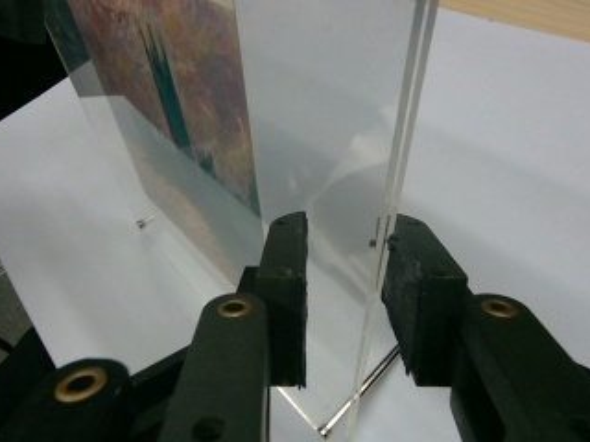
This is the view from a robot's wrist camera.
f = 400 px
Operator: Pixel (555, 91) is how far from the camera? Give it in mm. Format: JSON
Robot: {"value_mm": 328}
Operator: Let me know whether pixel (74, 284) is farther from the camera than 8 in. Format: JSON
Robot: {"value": true}
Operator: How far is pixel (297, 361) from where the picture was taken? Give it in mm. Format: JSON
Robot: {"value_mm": 79}
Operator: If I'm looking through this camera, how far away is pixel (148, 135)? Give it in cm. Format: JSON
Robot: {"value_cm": 20.7}
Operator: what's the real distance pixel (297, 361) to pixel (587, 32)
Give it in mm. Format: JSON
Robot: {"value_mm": 471}
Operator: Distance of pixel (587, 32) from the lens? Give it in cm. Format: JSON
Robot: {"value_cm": 38.2}
